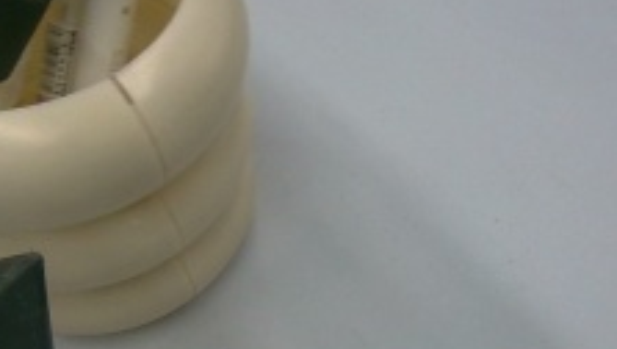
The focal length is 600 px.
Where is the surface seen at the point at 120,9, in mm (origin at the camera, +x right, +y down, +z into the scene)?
(-47, -41, 153)

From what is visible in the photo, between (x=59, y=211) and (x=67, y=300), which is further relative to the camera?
(x=67, y=300)

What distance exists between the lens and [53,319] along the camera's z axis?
17.0 centimetres

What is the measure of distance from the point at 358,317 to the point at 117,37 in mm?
113

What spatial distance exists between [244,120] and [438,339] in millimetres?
95

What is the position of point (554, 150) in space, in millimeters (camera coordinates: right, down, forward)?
(96, -9, 242)

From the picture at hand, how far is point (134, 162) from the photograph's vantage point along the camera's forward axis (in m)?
0.123

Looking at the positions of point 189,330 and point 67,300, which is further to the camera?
point 189,330

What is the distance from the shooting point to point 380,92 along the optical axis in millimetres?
255

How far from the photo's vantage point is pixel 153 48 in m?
0.126

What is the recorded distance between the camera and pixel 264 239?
0.213 m

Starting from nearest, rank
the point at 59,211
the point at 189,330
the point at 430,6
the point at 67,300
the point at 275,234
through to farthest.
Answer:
the point at 59,211 < the point at 67,300 < the point at 189,330 < the point at 275,234 < the point at 430,6

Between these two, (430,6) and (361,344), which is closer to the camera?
(361,344)

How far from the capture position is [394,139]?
0.791ft

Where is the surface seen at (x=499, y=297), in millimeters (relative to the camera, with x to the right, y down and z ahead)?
(65, 42, 204)

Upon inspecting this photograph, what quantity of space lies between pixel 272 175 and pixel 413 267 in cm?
6.2

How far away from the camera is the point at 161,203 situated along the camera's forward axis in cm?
14.3

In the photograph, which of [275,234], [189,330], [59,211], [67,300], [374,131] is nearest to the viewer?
[59,211]

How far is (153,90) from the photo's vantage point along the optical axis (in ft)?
0.405

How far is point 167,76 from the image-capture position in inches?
4.94

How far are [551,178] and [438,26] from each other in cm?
8.8

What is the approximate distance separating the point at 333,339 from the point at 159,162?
0.095 m

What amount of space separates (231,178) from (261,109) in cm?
8.7
